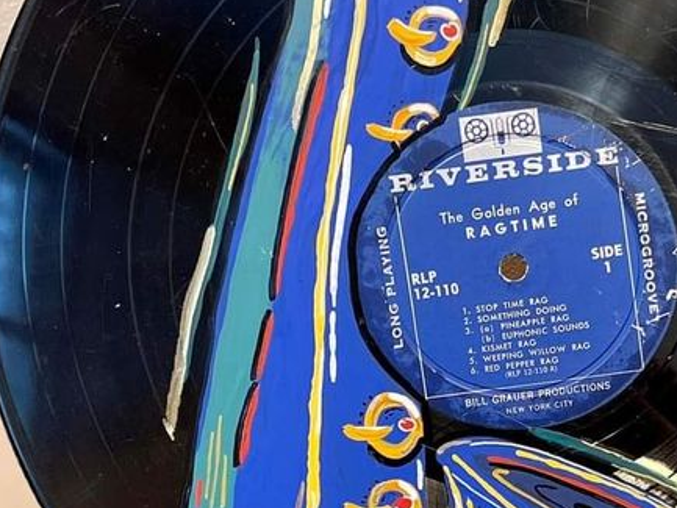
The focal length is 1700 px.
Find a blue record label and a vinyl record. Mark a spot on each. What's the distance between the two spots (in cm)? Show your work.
Blue record label: at (516, 266), depth ≈ 48.5 cm
Vinyl record: at (515, 236), depth ≈ 48.2 cm
Offset across the image ≈ 0.8 cm
Depth offset = 48.5 - 48.2 = 0.3 cm
Distance = √(offset across the image² + depth offset²) = √(0.8² + 0.3²) = 0.9 cm
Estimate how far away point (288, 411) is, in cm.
47.7
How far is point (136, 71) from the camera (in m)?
0.46
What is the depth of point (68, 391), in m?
0.47
